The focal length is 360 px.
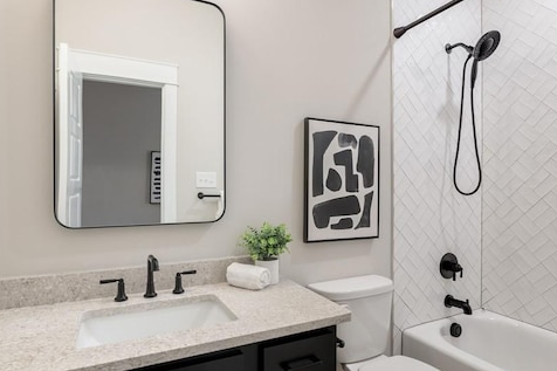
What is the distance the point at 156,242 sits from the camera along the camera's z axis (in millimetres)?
1465

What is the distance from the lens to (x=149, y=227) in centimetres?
146

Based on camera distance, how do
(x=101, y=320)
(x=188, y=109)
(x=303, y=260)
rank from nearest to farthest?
(x=101, y=320), (x=188, y=109), (x=303, y=260)

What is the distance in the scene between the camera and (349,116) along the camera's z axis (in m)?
1.90

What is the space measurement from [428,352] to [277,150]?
1.33 meters

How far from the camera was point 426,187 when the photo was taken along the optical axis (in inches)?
83.7

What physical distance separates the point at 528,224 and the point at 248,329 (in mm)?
1937

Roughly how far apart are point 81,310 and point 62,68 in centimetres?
85

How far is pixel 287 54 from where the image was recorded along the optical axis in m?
1.73

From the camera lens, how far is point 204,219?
153 centimetres

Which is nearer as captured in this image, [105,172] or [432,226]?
[105,172]

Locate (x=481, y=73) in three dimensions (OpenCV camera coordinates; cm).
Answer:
(139, -77, 238)

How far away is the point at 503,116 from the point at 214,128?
189 cm

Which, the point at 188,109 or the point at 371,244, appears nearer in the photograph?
the point at 188,109

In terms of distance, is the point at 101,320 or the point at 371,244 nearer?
the point at 101,320

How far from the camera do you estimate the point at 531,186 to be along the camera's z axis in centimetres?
210

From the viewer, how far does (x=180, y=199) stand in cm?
149

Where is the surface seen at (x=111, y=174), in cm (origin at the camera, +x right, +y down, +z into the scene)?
(-63, -4, 137)

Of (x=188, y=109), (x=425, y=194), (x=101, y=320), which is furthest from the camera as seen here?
(x=425, y=194)

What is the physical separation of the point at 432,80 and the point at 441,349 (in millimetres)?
1539

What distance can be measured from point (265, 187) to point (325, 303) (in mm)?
623

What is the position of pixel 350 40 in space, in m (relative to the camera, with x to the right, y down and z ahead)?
(0.39, -0.78, 1.90)

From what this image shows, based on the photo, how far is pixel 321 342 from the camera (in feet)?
3.76
